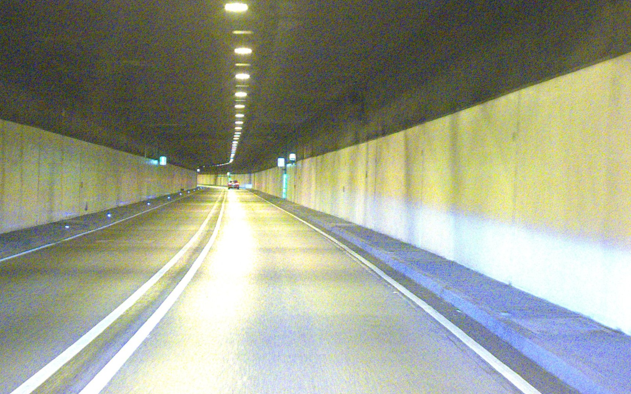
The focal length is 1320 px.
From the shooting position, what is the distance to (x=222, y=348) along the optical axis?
39.0 feet

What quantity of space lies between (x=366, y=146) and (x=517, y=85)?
25.9 m

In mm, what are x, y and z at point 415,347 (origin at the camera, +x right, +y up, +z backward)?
(926, -1384, -12163)

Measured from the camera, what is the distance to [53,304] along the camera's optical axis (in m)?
16.2

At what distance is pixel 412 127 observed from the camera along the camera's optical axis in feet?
105

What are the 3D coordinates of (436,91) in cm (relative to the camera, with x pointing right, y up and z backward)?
(254, 221, -2768)

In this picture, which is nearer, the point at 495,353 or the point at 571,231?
the point at 495,353

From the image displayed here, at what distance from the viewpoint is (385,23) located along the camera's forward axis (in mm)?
28215

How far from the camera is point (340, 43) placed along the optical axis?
32.9 metres

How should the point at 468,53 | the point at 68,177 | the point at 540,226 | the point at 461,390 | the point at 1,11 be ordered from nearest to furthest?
the point at 461,390, the point at 540,226, the point at 468,53, the point at 1,11, the point at 68,177

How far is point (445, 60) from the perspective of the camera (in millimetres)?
26616

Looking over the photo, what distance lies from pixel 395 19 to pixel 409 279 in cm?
905

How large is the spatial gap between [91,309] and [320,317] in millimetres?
2763

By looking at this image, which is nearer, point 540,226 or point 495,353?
point 495,353

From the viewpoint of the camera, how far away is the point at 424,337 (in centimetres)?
1303

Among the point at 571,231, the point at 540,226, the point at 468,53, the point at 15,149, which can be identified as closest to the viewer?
the point at 571,231

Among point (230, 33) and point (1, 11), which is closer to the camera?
point (1, 11)

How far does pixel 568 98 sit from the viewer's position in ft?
50.1

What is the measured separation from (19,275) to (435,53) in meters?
11.3

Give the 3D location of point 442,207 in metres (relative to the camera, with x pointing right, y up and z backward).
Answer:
(2.52, -0.20, -26.01)

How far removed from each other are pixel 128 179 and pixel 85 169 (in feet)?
57.4

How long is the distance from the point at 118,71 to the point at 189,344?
102 ft

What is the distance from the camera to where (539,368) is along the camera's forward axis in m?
10.8
